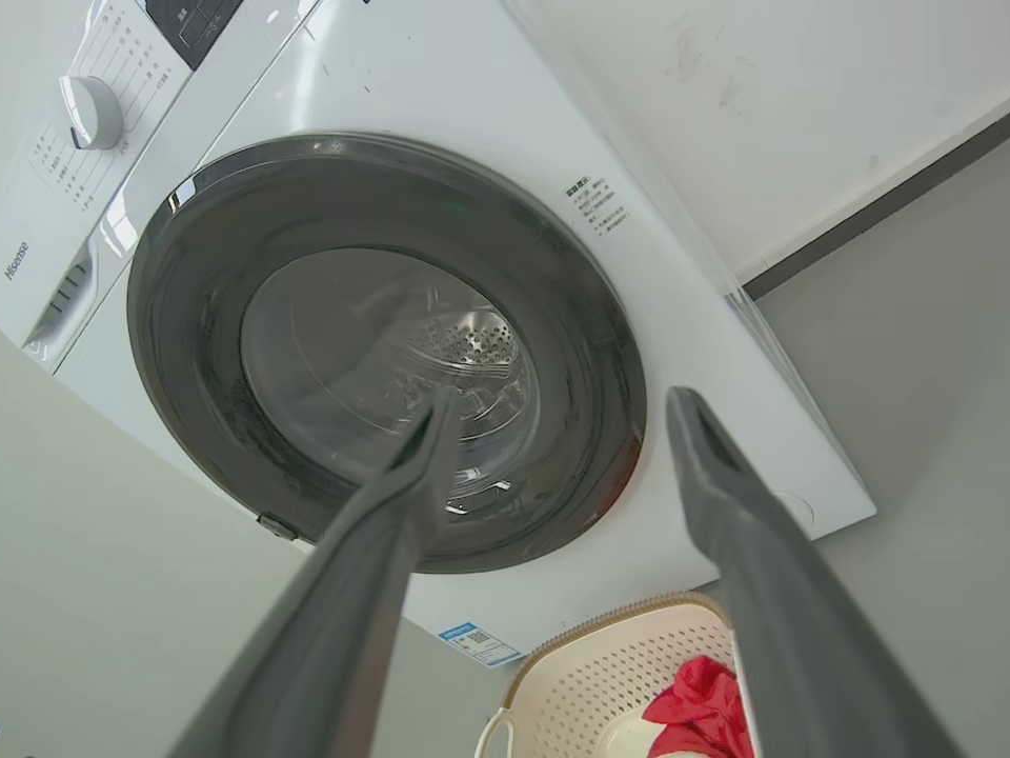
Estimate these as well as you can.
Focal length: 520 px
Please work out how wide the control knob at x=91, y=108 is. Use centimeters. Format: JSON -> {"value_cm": 3.7}
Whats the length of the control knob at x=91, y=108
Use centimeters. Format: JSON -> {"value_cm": 5.2}
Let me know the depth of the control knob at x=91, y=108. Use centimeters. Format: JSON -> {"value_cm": 38.4}
